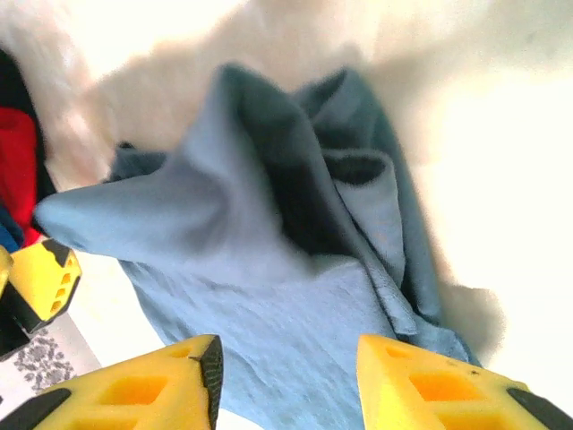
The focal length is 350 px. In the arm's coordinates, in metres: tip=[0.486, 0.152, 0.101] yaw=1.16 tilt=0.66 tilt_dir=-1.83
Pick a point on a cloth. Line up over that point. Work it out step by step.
Cloth: at (16, 125)
Spot straight below the gripper: (389, 240)
Error right in the picture ≈ -0.357 m
Error up in the picture ≈ -0.015 m (measured in the arm's xy plane; from this camera angle, the point appears above the landing spot)
Picture right, in the arm's axes = (cos(yaw), sin(yaw)) = (cos(1.16), sin(1.16)) = (0.399, 0.917)
Picture up, in the arm's axes = (-sin(yaw), cos(yaw)) = (-0.917, 0.399)
Move = error right · picture right + error up · picture up = -0.357 · (0.399, 0.917) + (-0.015) · (-0.917, 0.399) = (-0.129, -0.333) m
Goal = tip + move = (0.486, 0.152) + (-0.129, -0.333) = (0.357, -0.181) m
Distance to move = √((-0.129)² + (-0.333)²) = 0.357 m
Lined up before moving (within 0.02 m)? 0.357 ≥ 0.02, so no
